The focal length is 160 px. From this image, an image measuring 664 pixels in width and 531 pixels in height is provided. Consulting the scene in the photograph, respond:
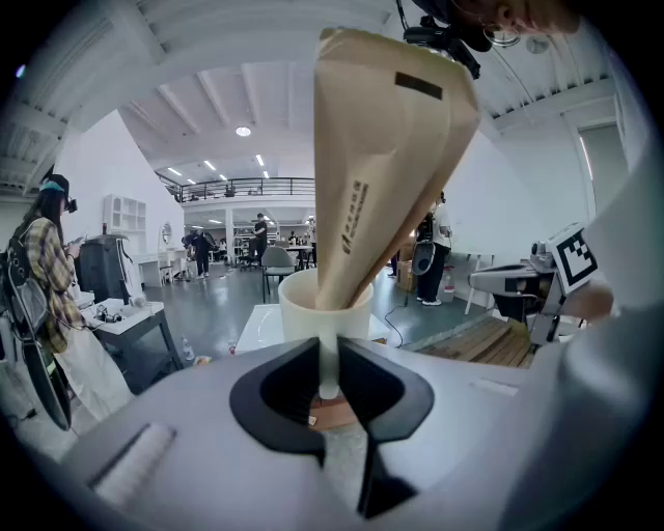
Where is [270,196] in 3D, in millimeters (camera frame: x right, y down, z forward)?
(-2392, -2745, 5936)

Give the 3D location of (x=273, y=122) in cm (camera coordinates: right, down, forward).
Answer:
(-243.9, -623.2, 533.6)

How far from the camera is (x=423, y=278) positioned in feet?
6.677

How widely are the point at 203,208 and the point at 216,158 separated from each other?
2579mm

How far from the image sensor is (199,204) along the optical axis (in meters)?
4.950

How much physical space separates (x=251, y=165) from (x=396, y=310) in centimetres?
872.8

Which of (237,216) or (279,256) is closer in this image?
(279,256)

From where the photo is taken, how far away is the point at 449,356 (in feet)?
3.481

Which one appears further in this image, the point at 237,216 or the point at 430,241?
the point at 237,216

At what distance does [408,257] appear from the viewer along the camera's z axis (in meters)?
2.935

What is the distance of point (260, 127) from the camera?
17.408 feet

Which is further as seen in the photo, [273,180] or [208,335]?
[273,180]

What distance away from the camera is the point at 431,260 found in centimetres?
184.1

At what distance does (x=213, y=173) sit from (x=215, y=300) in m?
7.803

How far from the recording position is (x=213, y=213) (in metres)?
5.442

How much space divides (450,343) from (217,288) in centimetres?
365.8

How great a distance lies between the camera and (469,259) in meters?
1.877
